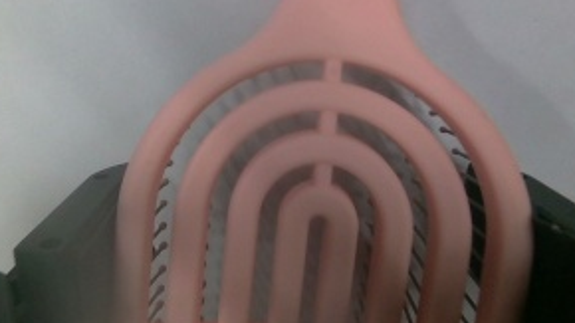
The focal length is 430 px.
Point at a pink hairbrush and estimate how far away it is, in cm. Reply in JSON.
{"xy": [300, 292], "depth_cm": 7.1}
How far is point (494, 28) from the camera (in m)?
0.10
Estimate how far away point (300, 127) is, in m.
0.07
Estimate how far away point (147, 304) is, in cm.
7.6
